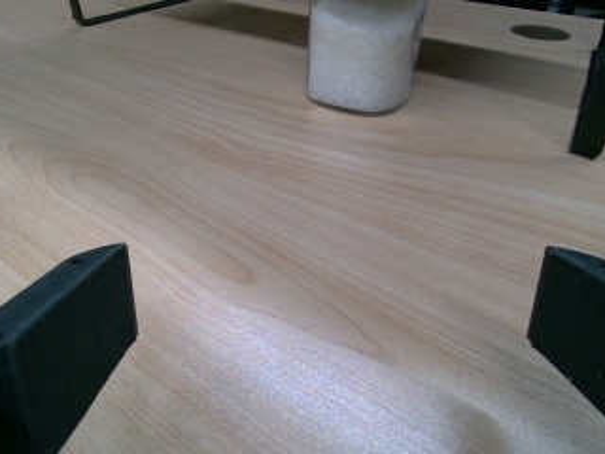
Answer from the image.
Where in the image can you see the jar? (363, 52)
